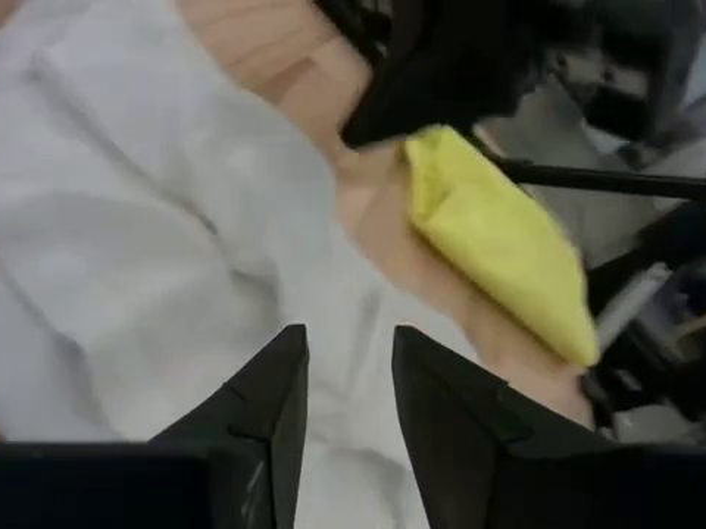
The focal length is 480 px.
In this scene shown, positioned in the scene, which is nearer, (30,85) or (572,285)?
(30,85)

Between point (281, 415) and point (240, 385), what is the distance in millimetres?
11

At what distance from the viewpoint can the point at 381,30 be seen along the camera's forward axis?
1.917ft

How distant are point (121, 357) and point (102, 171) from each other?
81mm

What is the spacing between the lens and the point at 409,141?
0.529 metres

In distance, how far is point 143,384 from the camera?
0.623ft

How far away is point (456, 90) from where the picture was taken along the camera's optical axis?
0.724ft

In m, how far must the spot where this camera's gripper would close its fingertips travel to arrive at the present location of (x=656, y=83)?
0.144

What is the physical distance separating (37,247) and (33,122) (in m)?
0.063

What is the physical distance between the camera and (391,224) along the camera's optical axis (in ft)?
1.418

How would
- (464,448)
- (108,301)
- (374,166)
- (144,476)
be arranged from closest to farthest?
1. (144,476)
2. (464,448)
3. (108,301)
4. (374,166)

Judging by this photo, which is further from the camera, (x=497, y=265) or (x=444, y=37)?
(x=497, y=265)

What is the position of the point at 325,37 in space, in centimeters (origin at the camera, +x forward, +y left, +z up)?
(54.2, 3.2, 25.9)

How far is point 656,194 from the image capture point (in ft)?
1.915

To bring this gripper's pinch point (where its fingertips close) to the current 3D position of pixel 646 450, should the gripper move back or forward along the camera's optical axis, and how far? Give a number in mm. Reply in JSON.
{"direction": "back", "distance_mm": 70}

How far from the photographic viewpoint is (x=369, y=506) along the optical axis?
0.258 meters

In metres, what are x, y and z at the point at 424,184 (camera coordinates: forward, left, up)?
(0.495, -0.072, 0.082)

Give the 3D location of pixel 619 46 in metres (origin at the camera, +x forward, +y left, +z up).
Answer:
(0.171, -0.092, 0.075)

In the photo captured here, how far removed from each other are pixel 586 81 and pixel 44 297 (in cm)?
22.3

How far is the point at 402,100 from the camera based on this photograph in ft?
0.708

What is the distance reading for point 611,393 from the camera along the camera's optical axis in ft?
2.454

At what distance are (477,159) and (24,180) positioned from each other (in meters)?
0.462

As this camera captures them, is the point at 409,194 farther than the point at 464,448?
Yes

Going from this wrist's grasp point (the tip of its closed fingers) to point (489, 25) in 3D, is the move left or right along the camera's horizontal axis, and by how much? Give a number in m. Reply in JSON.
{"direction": "right", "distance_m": 0.053}

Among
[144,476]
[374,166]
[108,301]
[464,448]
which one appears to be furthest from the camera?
[374,166]

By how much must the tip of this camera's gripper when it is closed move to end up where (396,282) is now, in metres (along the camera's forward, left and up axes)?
(0.279, -0.033, 0.005)

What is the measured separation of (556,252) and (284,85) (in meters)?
0.361
